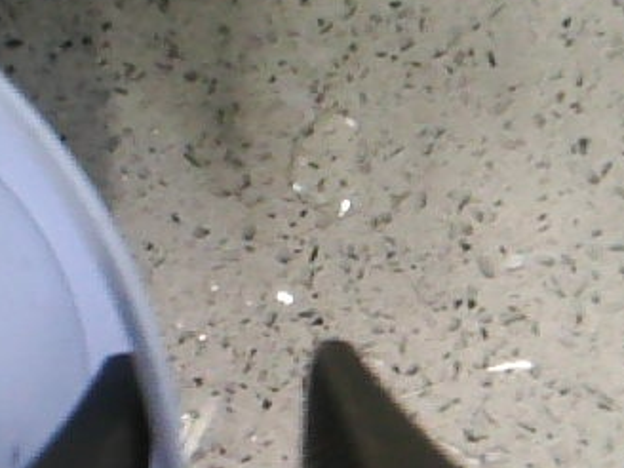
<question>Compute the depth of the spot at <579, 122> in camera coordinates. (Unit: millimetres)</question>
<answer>Somewhere near 175mm.</answer>
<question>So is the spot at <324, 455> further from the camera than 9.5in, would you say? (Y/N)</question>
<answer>N</answer>
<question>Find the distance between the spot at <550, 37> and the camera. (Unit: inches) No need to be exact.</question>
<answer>Estimated at 7in.</answer>
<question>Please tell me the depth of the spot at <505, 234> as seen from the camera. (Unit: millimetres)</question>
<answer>176mm or so.</answer>
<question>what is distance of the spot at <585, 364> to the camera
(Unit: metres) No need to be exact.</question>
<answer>Depth: 0.18m.</answer>
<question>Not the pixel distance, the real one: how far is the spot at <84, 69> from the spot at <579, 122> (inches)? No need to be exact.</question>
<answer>Somewhere around 4in.</answer>
